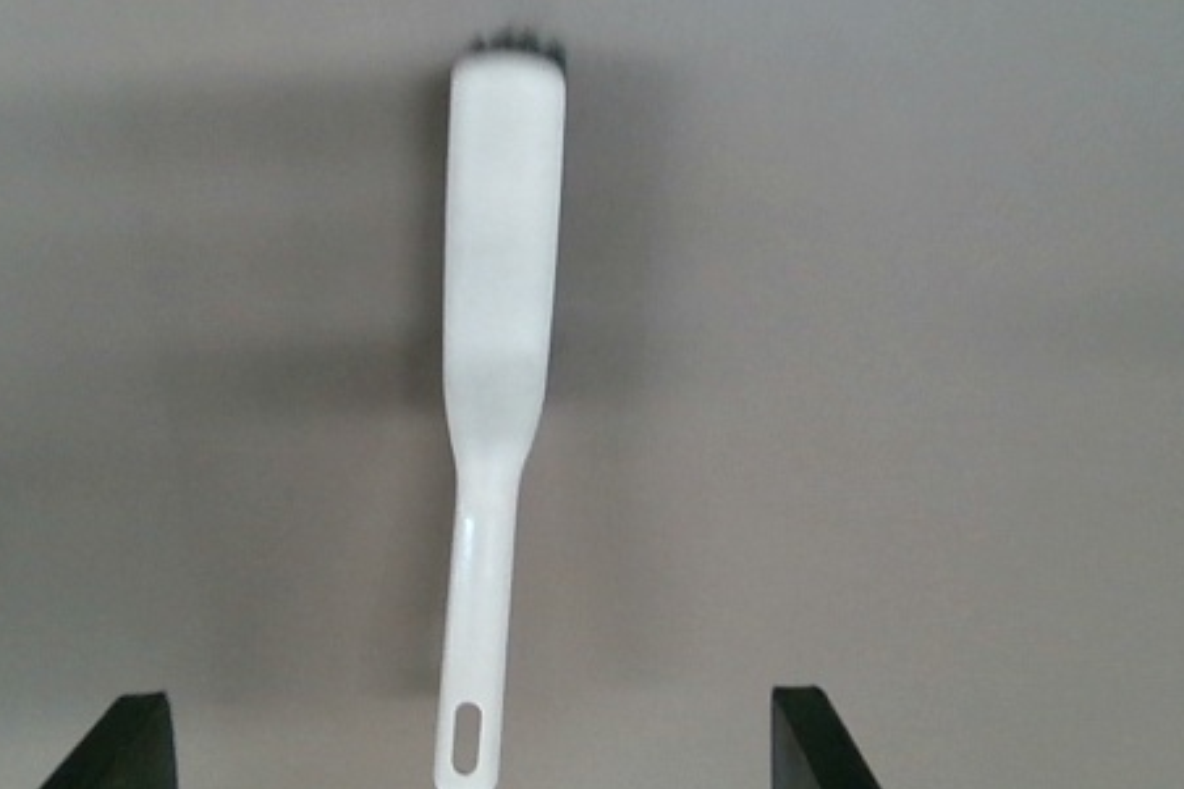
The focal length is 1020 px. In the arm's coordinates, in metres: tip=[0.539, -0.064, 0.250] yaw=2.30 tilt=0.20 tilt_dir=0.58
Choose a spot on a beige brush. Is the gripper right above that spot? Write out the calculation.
Beige brush: at (496, 281)
Spot straight below the gripper: (521, 317)
Gap right in the picture ≈ -0.009 m
Gap up in the picture ≈ 0.014 m
Picture right, in the arm's axes = (cos(yaw), sin(yaw)) = (cos(2.30), sin(2.30)) = (-0.666, 0.746)
Picture up, in the arm's axes = (-sin(yaw), cos(yaw)) = (-0.746, -0.666)
Move = gap right × picture right + gap up × picture up = -0.009 × (-0.666, 0.746) + 0.014 × (-0.746, -0.666) = (-0.004, -0.016) m
New position = tip + move = (0.539, -0.064) + (-0.004, -0.016) = (0.535, -0.080) m
Distance to move = √((-0.004)² + (-0.016)²) = 0.016 m
Lined up (within 0.02 m)? 0.016 < 0.02, so yes
